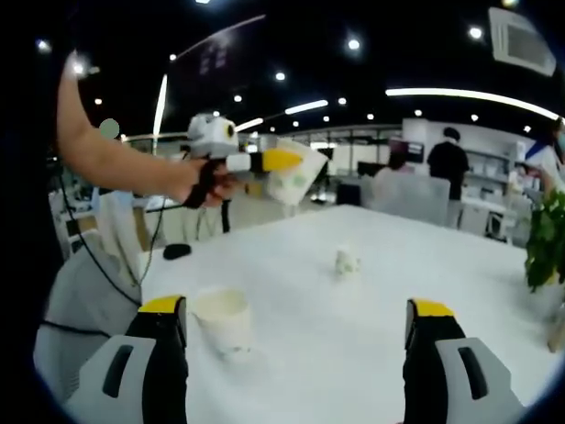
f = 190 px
[request] For the log: distance between the held cup @ x=295, y=178 and the tabletop @ x=404, y=267, in mm?
[reply] Roughly 431mm in a straight line.
[request] Order the tabletop @ x=404, y=267 and the held cup @ x=295, y=178 by distance to the camera: which is closest?
[reply] The held cup, it seems.
[request] Not the pixel distance, the real one: how far is point x=259, y=337 from point x=174, y=183, in mm?
[reply] They're about 283mm apart.
[request] hey which is further back, point x=149, y=273 or point x=174, y=183
[reply] Point x=149, y=273 is farther.
[request] Would you say point x=271, y=273 sits under 1000mm away from the camera? Return a boolean.
[reply] True
